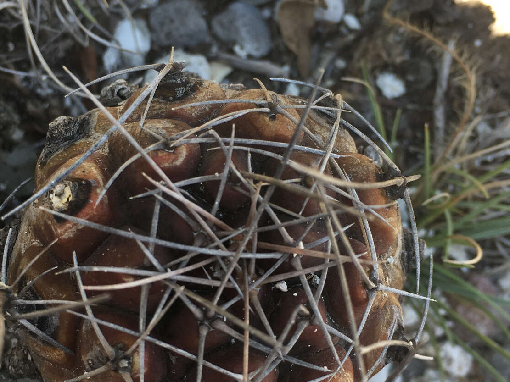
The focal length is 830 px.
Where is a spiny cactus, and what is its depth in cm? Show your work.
Position in the image: (209, 270)
Edge pixels: (17, 360), (404, 179)
Span in pixels = √((404 - 17)² + (360 - 179)²) = 427 px
Physical span ≈ 6.8 cm
Depth = focal length · physical span / span in pixels = 830 · 6.8 / 427 = 13.2 cm
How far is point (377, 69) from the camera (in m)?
0.22
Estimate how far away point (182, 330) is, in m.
0.13
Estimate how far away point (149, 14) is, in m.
0.21
